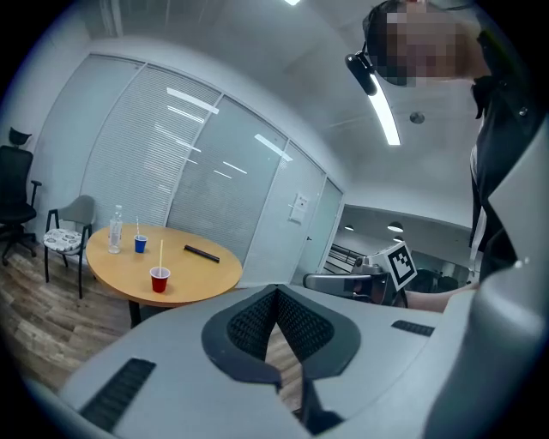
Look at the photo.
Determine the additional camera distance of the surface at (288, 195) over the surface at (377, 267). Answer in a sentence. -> Behind the surface at (377, 267), at a greater camera distance, sits the surface at (288, 195), by 184 cm.
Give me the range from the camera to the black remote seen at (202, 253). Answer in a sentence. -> In camera coordinates, the black remote seen at (202, 253) has a depth of 81 cm.
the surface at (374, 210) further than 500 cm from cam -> No
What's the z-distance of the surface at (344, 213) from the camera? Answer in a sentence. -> The surface at (344, 213) sits 623 cm from the camera.
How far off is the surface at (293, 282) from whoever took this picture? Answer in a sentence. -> In this image, the depth of the surface at (293, 282) is roughly 253 cm.
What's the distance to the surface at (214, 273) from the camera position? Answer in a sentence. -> The surface at (214, 273) is at a depth of 67 cm.
